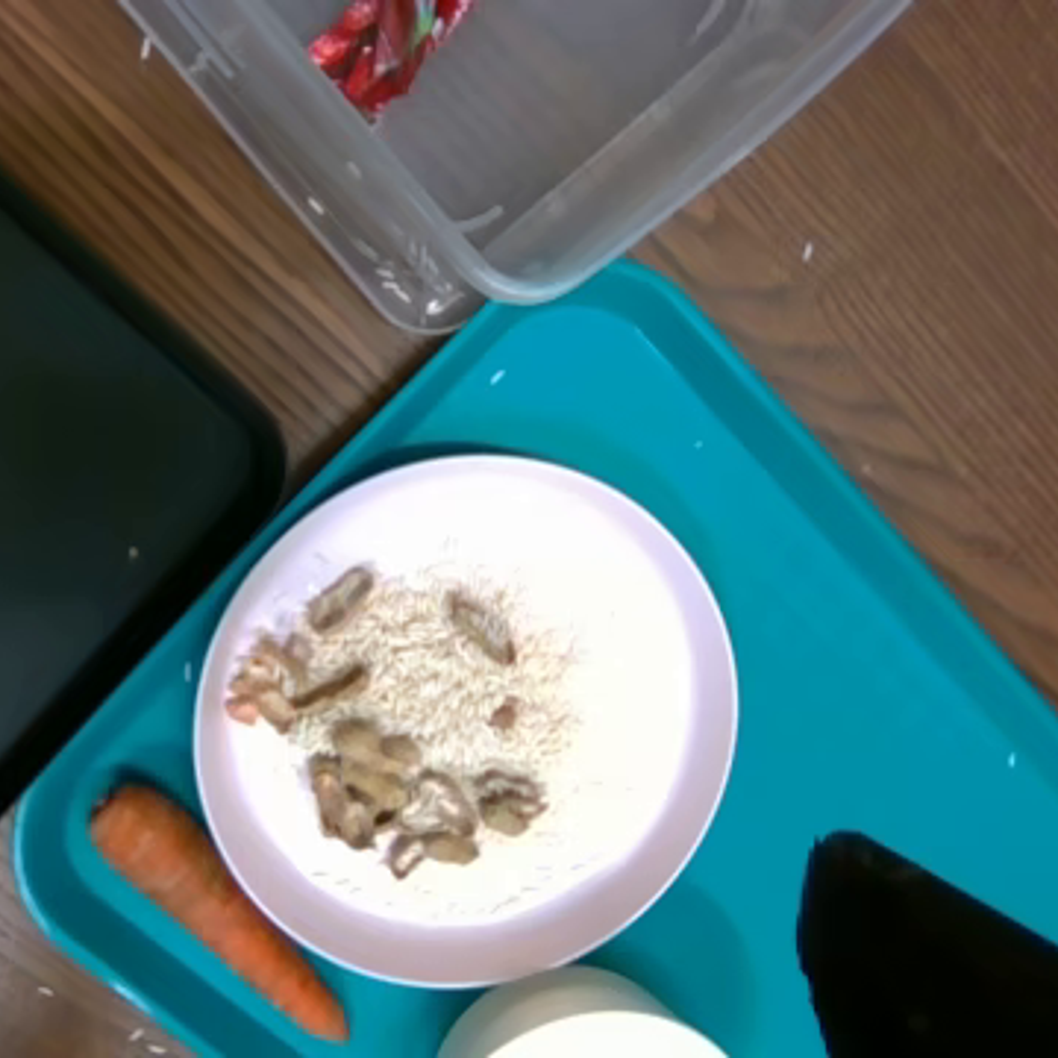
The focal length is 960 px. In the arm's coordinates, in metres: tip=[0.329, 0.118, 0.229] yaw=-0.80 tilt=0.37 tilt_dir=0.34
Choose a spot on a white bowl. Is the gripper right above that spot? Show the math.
White bowl: at (492, 512)
Going straight down, the gripper lands at: (281, 553)
Offset right in the image ≈ 0.072 m
Offset up in the image ≈ 0.012 m
Image right, in the arm's axes = (cos(yaw), sin(yaw)) = (cos(-0.80), sin(-0.80)) = (0.697, -0.717)
Image up, in the arm's axes = (-sin(yaw), cos(yaw)) = (0.717, 0.697)
Move = offset right × image right + offset up × image up = 0.072 × (0.697, -0.717) + 0.012 × (0.717, 0.697) = (0.059, -0.043) m
Target = tip + move = (0.329, 0.118) + (0.059, -0.043) = (0.388, 0.075) m
Distance to move = √(0.059² + (-0.043)²) = 0.073 m
Lined up (within 0.02 m)? 0.073 ≥ 0.02, so no
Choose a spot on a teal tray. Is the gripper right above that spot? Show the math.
Teal tray: at (903, 745)
Going straight down, the gripper lands at: (281, 553)
Offset right in the image ≈ 0.240 m
Offset up in the image ≈ -0.079 m
Image right, in the arm's axes = (cos(yaw), sin(yaw)) = (cos(-0.80), sin(-0.80)) = (0.697, -0.717)
Image up, in the arm's axes = (-sin(yaw), cos(yaw)) = (0.717, 0.697)
Move = offset right × image right + offset up × image up = 0.240 × (0.697, -0.717) + (-0.079) × (0.717, 0.697) = (0.111, -0.227) m
Target = tip + move = (0.329, 0.118) + (0.111, -0.227) = (0.440, -0.109) m
Distance to move = √(0.111² + (-0.227)²) = 0.253 m
Lined up (within 0.02 m)? 0.253 ≥ 0.02, so no
